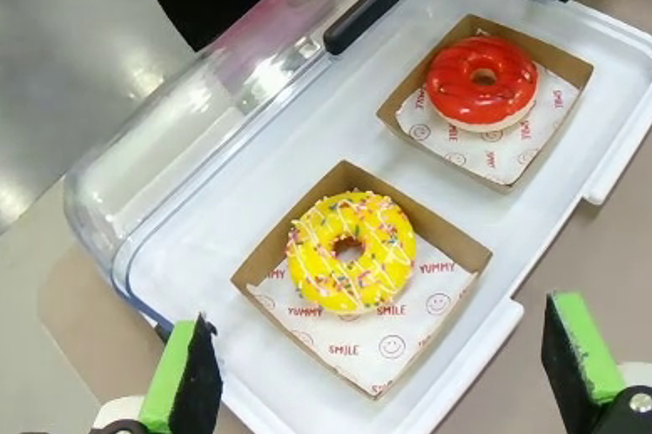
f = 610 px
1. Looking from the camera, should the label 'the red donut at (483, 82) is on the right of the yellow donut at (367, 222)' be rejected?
no
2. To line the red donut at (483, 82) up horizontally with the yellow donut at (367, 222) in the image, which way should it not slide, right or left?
right
